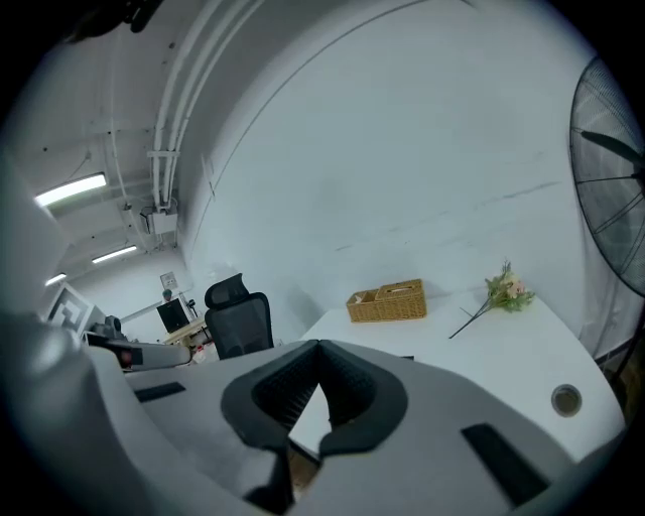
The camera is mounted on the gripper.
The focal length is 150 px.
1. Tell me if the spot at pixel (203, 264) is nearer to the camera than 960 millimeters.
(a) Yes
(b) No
(b)
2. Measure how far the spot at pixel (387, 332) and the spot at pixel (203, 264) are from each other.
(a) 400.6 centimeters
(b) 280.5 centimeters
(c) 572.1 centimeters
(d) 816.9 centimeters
(b)
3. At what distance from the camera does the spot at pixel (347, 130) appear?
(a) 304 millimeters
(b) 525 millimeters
(b)
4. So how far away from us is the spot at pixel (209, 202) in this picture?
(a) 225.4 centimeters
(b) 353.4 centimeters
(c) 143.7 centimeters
(c)
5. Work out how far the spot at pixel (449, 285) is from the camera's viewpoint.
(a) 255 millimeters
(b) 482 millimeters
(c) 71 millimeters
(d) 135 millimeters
(b)
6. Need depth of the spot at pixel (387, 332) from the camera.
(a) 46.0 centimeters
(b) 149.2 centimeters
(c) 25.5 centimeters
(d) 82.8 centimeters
(a)
